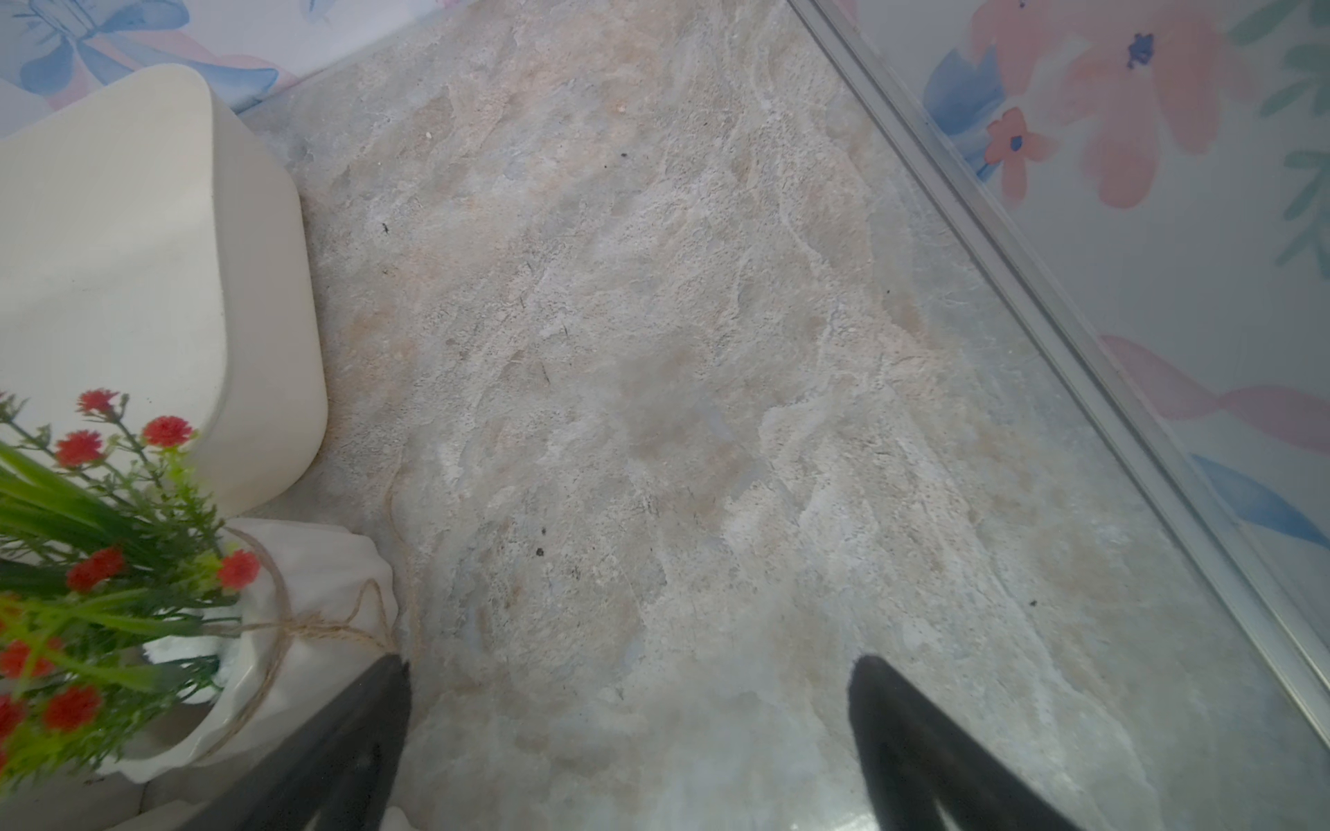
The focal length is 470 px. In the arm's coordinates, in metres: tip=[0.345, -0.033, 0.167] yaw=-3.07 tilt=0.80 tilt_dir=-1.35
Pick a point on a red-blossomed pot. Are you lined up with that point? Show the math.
Red-blossomed pot: pixel (325, 558)
Spot straight below the gripper: (687, 624)
Gap right in the image ~ -0.173 m
Gap up in the image ~ 0.028 m
Image right, in the arm's axes = (cos(yaw), sin(yaw)) = (cos(-3.07), sin(-3.07)) = (-0.997, -0.072)
Image up, in the arm's axes = (-sin(yaw), cos(yaw)) = (0.072, -0.997)
Move = gap right * image right + gap up * image up = -0.173 * (-0.997, -0.072) + 0.028 * (0.072, -0.997) = (0.174, -0.015) m
Target = tip + move = (0.345, -0.033) + (0.174, -0.015) = (0.519, -0.048) m
Length of the move = sqrt(0.174**2 + (-0.015)**2) = 0.175 m
Lined up (within 0.02 m)? 0.175 >= 0.02, so no
